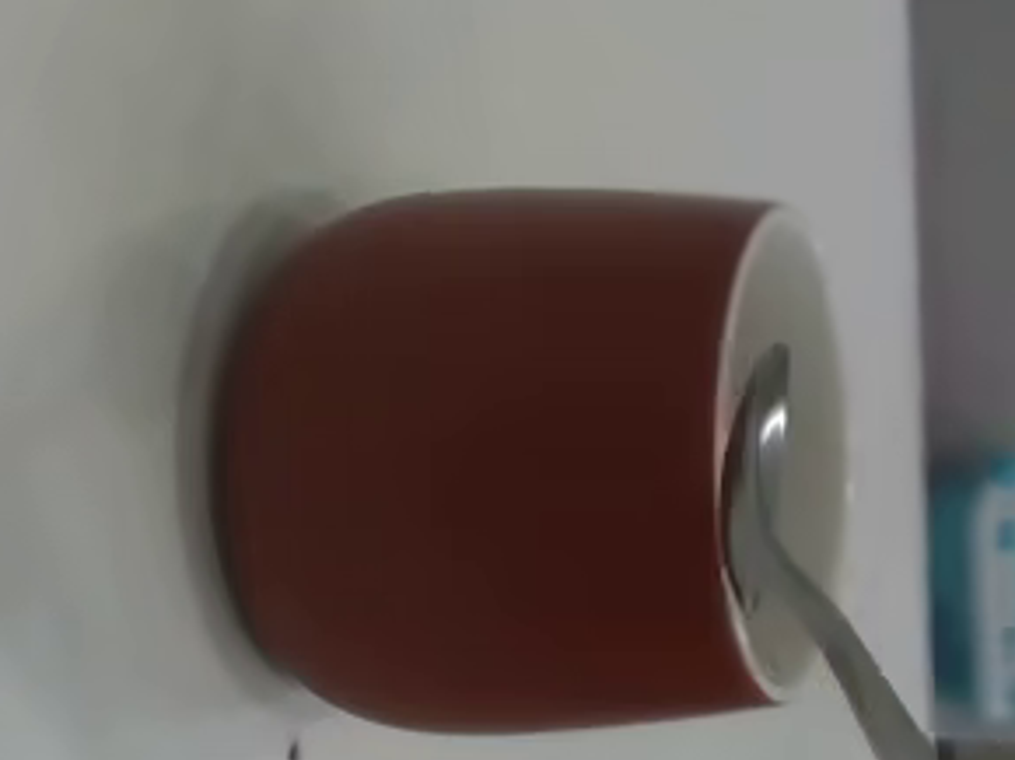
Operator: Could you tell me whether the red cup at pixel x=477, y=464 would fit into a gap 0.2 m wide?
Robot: yes
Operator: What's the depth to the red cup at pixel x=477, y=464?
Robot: That's 0.324 m.
